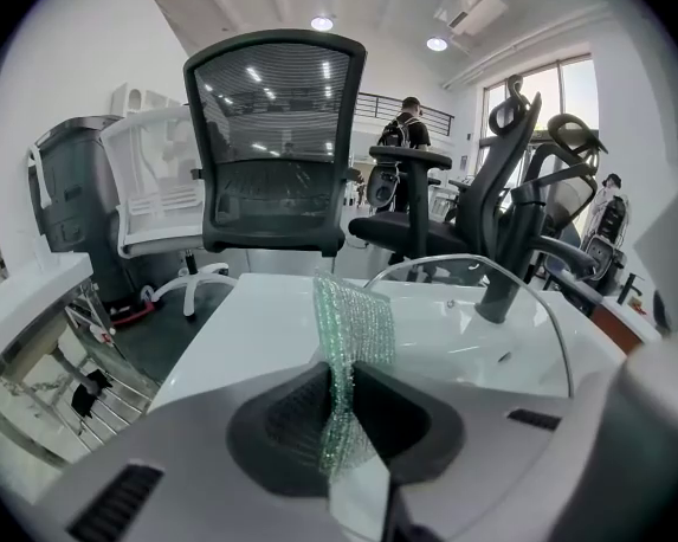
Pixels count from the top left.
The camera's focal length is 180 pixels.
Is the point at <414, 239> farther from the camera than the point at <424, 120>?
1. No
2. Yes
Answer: 1
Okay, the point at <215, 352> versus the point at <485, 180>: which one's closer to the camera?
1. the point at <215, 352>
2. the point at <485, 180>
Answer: 1
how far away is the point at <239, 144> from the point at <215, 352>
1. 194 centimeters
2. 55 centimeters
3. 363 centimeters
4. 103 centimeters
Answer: 2
